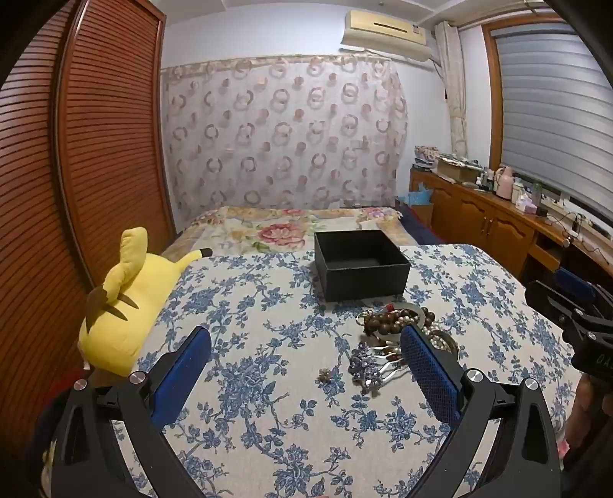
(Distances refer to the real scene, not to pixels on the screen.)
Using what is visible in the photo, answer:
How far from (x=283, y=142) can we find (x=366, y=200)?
985 millimetres

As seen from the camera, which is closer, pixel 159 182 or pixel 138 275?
pixel 138 275

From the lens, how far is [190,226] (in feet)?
4.262

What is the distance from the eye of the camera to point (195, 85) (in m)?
1.522

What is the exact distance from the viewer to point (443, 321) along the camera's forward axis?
11.52 inches

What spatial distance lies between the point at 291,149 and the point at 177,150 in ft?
3.559

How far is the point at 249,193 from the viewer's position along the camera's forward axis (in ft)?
6.946

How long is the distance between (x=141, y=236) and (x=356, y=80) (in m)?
2.165

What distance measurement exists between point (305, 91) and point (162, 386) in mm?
2262

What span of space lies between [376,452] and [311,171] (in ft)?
7.150

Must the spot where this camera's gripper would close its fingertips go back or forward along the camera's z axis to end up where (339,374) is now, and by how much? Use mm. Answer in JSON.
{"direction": "forward", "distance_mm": 105}

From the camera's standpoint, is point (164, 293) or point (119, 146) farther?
point (119, 146)

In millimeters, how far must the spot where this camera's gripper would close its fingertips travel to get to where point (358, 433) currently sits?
142

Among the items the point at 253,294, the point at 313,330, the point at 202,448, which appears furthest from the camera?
the point at 253,294

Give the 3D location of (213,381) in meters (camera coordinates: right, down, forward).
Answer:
(-0.103, 0.134, 0.223)

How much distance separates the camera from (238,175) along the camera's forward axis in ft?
6.630

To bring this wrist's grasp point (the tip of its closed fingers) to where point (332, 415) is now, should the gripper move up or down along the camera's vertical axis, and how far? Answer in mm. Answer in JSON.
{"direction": "down", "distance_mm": 114}

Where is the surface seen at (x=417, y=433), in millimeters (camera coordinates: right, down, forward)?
(107, 166, 163)

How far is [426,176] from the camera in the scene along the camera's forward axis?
190.1 cm

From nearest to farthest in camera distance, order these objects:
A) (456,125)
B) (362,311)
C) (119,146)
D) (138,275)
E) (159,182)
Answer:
(362,311) < (138,275) < (119,146) < (159,182) < (456,125)

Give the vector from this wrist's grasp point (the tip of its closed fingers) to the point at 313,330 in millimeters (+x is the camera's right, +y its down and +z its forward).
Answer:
(9, 55, 164)

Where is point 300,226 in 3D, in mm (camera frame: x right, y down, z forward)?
(-35, -197, 1330)

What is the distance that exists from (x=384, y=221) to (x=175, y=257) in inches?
45.82

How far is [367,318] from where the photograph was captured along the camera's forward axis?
27.6 cm

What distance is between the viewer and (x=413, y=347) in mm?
95

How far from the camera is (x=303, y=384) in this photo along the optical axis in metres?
0.226
